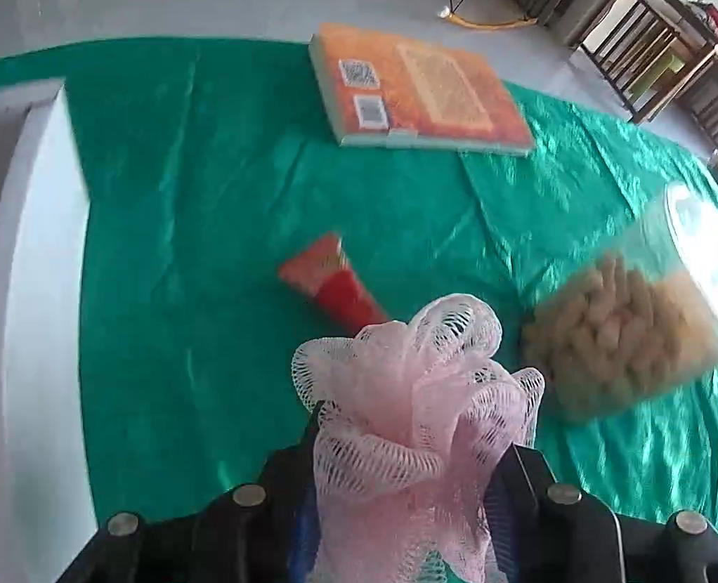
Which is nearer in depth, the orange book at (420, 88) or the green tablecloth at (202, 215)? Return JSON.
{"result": "green tablecloth"}

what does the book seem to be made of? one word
paper

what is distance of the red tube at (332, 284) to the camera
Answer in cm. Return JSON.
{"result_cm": 24.2}

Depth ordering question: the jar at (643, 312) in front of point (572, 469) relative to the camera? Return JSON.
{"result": true}

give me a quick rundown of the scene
A black gripper is over a table with a shiny green cover, with a pink mesh bath pouf between its fingers. An orange book, a red tube and a clear jar of tan snack-like pieces are on the table, with part of a white box at the left edge. The floor and some furniture show in the background.

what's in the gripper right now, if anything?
pink mesh bath pouf

